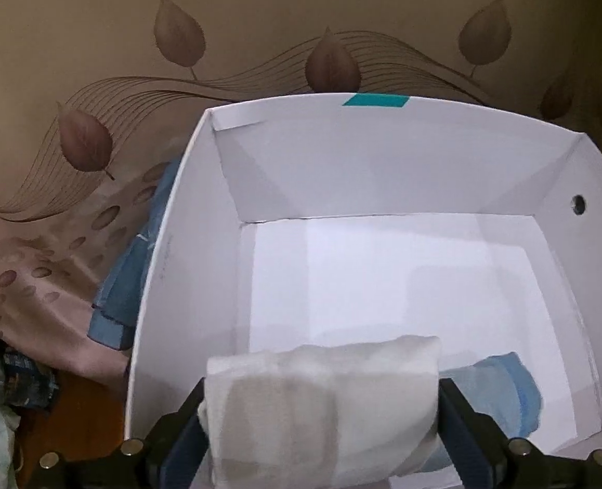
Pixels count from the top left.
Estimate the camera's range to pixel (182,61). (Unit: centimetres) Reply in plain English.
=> 27.9 cm from the camera.
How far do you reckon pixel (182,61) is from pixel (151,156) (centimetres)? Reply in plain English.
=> Roughly 13.6 cm.
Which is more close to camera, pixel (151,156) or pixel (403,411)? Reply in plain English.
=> Pixel (403,411) is in front.
